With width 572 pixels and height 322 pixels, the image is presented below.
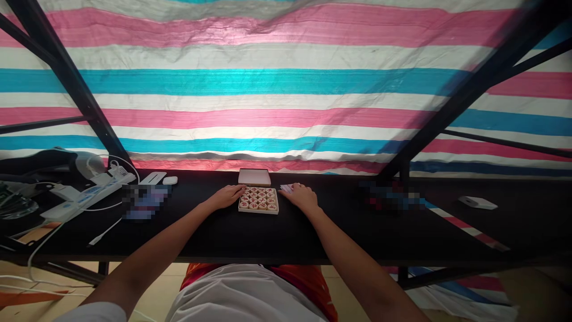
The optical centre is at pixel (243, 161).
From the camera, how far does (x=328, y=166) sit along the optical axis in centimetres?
61.7

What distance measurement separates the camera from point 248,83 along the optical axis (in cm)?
37.9

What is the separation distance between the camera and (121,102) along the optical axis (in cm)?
44.4

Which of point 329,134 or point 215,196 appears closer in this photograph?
point 215,196

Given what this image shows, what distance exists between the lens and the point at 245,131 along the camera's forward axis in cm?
49.7

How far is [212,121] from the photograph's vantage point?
460 millimetres

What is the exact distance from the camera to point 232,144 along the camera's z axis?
53.4cm

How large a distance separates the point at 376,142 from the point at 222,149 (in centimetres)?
57.1

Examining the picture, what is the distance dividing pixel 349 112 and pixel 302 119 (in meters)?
0.16

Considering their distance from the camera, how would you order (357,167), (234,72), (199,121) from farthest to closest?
(357,167) → (199,121) → (234,72)

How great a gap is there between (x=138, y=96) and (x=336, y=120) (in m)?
0.64

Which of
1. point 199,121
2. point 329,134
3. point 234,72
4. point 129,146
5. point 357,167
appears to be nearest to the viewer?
point 234,72

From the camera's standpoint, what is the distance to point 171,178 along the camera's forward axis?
21.47 inches

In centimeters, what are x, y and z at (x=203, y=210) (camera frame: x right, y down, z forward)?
(-10.4, 16.9, 37.0)

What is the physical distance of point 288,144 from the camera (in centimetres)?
54.5

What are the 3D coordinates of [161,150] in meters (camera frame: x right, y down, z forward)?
(-0.325, -0.058, 0.565)

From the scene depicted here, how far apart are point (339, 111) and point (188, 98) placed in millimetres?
483

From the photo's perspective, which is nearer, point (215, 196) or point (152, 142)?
point (215, 196)

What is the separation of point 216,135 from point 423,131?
751mm

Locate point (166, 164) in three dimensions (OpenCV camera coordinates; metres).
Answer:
(-0.336, 0.015, 0.628)

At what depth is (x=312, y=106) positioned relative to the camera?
0.44 m

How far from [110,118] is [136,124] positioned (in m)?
0.10
